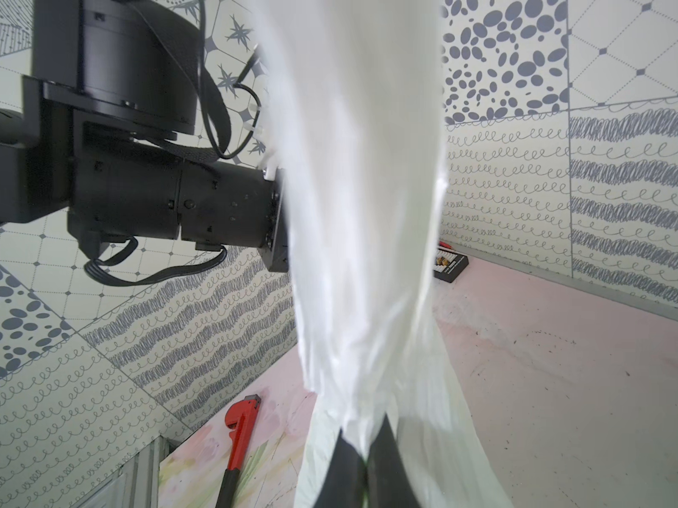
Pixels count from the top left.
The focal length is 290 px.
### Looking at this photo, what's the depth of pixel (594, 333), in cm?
37.9 cm

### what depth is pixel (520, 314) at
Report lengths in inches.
17.8 in

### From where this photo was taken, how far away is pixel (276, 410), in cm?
53.0 cm

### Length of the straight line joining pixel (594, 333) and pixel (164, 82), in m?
0.544 m

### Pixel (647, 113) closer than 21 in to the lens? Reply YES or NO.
YES

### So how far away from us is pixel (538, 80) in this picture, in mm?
362 mm

